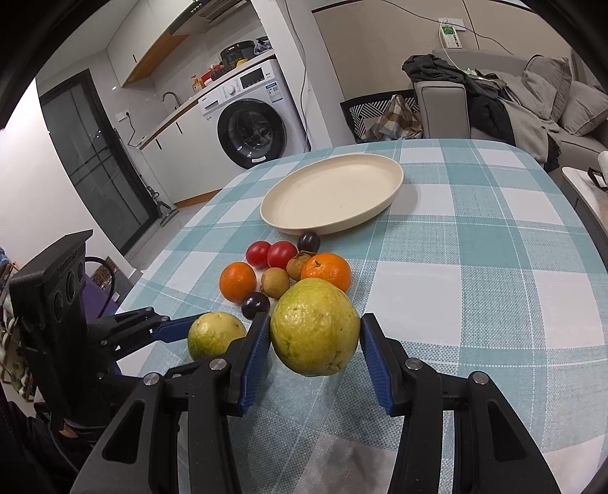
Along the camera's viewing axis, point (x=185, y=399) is 6.2cm out.
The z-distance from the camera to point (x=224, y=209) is 43.1cm.
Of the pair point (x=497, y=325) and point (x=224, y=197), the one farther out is point (x=224, y=197).
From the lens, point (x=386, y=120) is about 125.3cm away.
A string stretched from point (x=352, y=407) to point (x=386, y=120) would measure 157.3cm.
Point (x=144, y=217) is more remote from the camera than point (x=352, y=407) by 177.7cm.
